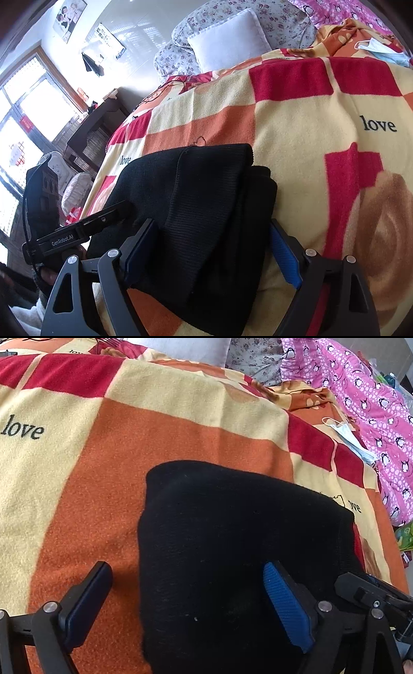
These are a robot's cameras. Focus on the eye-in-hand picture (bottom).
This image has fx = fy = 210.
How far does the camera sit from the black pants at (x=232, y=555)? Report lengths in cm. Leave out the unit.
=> 10.2
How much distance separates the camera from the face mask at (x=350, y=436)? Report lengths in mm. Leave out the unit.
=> 490
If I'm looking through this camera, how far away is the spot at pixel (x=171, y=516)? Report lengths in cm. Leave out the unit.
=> 10.1
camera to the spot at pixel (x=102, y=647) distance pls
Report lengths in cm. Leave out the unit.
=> 8.6
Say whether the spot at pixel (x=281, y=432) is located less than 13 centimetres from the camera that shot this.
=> no
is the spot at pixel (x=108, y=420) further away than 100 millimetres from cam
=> yes
